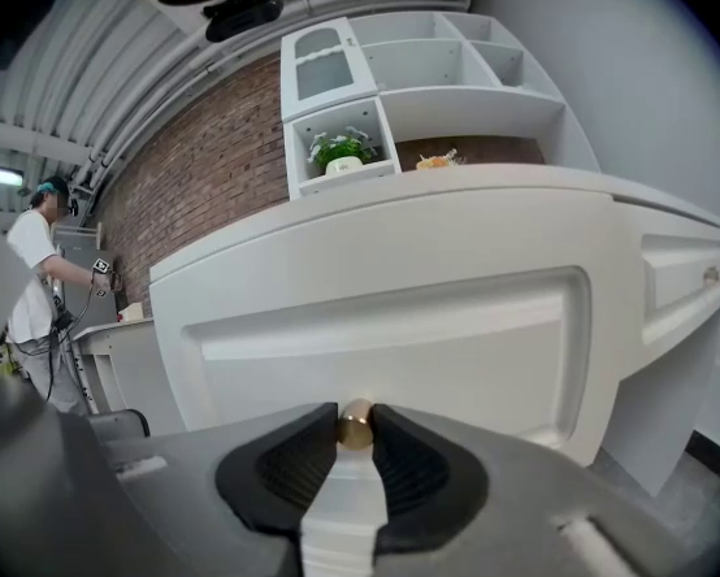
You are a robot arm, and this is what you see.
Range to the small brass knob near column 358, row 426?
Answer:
~9.1 cm
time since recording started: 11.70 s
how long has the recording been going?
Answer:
11.70 s
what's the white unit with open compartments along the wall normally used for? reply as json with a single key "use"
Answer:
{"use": "storing and displaying things"}
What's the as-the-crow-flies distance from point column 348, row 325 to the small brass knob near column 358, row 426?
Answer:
~5.7 cm
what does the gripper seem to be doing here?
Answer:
it seems to be gripping a knob to open or close a drawer.
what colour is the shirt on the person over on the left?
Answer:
the shirt is white.
